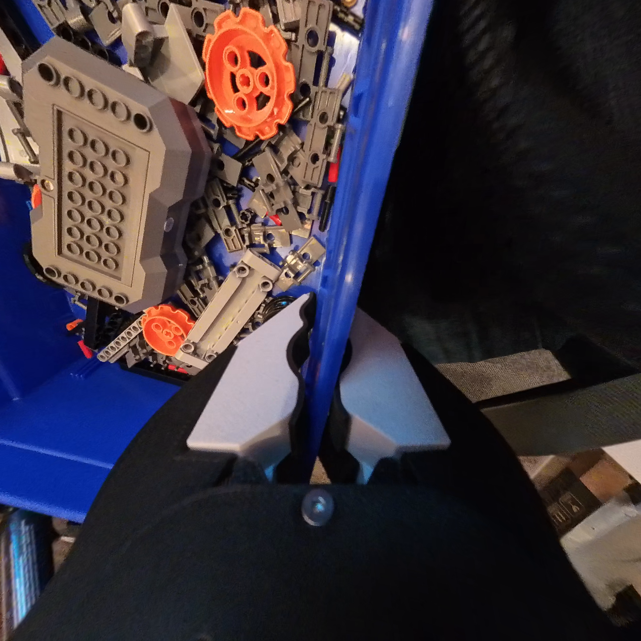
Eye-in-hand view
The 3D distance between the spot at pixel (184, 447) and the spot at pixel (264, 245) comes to 116 millimetres.
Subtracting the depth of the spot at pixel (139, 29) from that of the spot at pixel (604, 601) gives 1434 millimetres.
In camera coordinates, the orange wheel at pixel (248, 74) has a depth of 108 millimetres.
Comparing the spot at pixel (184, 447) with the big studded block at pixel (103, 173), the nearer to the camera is the spot at pixel (184, 447).
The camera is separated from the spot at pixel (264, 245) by 154 millimetres.
